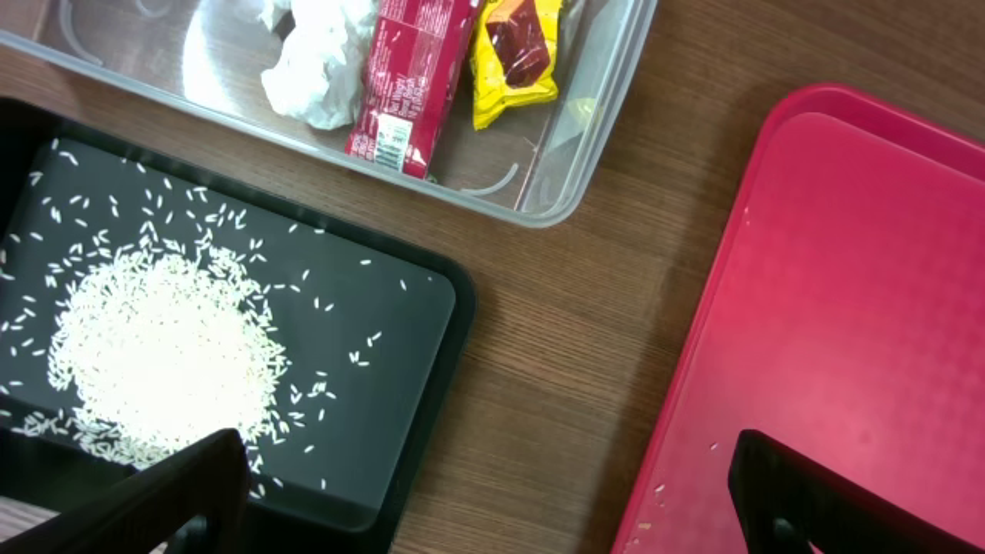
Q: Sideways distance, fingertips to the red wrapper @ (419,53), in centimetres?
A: left 3.7 centimetres
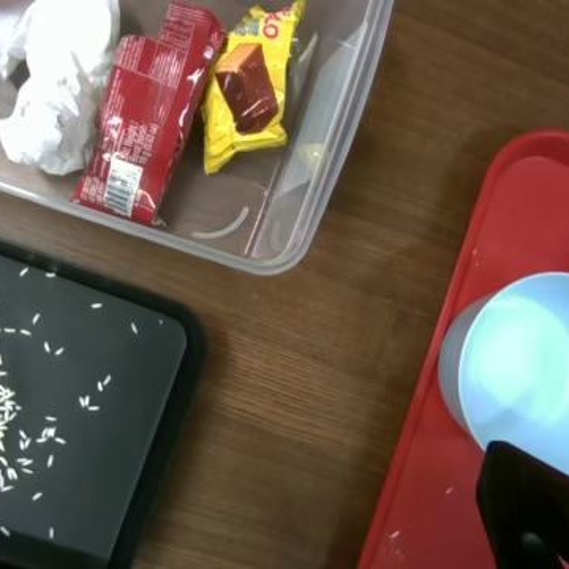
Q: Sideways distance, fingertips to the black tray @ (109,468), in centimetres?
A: left 7.3 centimetres
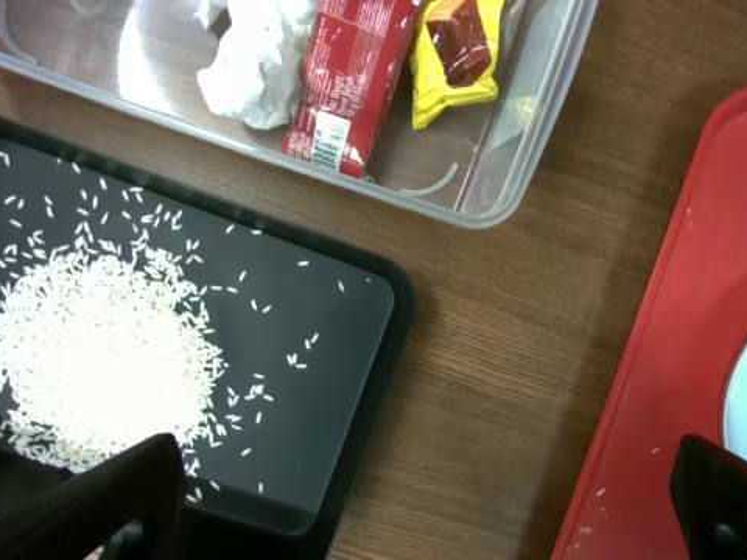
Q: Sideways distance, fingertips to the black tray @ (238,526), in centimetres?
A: left 11.2 centimetres
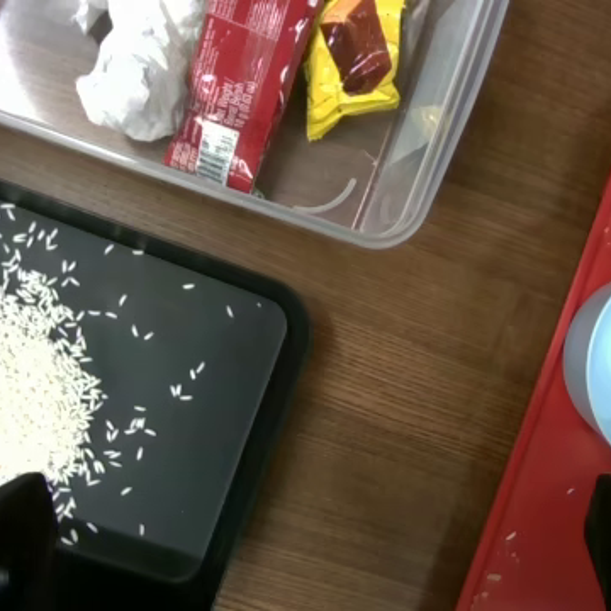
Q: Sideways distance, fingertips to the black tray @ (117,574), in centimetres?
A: left 11.1 centimetres
